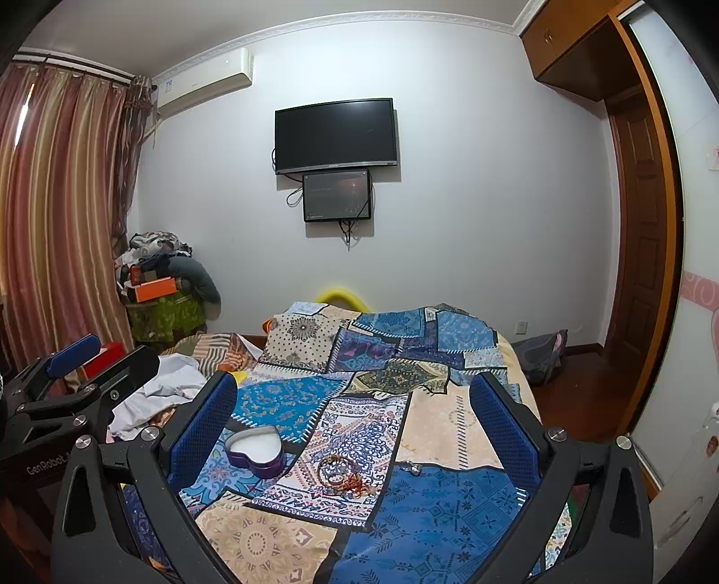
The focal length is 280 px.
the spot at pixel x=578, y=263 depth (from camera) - 57.8 in
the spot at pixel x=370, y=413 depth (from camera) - 19.4 in
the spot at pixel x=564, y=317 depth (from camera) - 62.4 in
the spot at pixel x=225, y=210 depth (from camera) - 67.6 in
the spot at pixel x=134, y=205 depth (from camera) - 68.1 in
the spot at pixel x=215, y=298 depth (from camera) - 71.9 in
